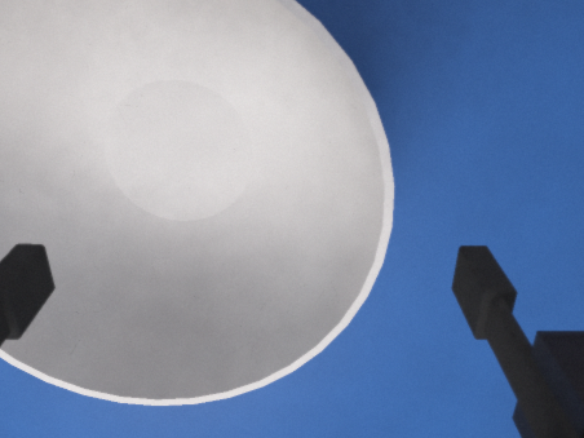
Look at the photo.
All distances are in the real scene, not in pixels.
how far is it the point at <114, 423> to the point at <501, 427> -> 219 millimetres.
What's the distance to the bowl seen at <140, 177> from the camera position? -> 219 millimetres.
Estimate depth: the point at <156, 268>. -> 227 millimetres.
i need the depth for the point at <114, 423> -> 284 millimetres.
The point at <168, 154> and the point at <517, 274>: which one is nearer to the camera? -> The point at <168, 154>.
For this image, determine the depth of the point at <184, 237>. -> 229 millimetres.
